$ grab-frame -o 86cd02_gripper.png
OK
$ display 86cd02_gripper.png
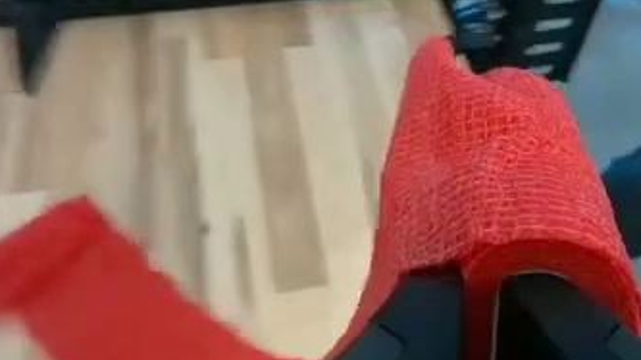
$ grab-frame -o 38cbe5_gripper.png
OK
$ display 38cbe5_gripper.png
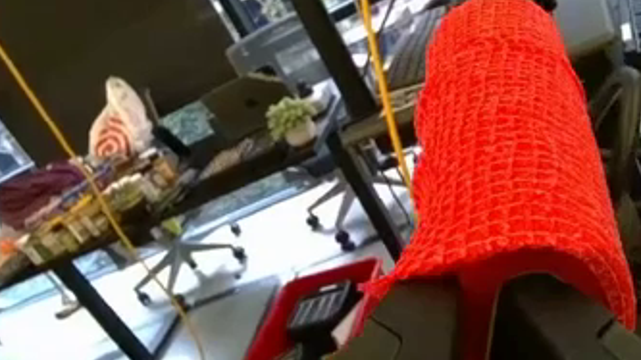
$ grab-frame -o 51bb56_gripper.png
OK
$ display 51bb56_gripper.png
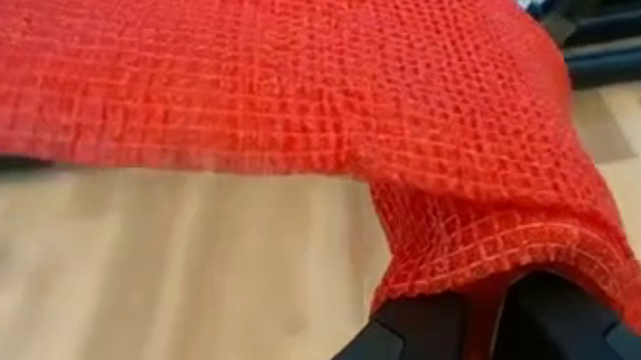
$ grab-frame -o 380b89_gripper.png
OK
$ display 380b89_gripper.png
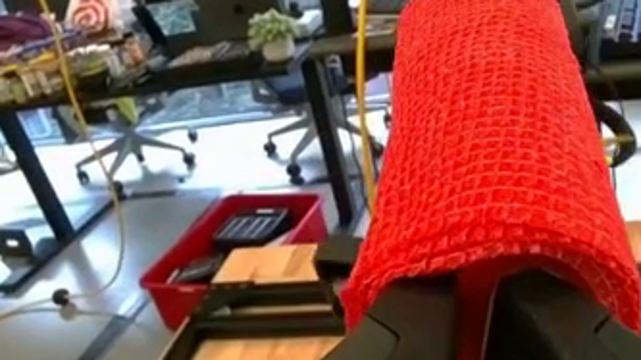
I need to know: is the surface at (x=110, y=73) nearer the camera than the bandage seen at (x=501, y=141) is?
No.
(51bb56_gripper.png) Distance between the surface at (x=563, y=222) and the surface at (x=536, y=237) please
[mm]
About 5mm.
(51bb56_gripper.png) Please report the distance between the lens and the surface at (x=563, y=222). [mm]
About 83mm.
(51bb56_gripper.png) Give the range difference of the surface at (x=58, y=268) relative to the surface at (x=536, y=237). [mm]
About 336mm.
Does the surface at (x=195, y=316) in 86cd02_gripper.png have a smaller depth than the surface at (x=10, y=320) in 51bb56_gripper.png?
No.
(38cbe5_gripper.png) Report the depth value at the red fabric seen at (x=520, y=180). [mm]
About 96mm.
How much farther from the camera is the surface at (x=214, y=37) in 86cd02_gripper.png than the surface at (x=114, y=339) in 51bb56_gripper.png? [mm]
304mm.
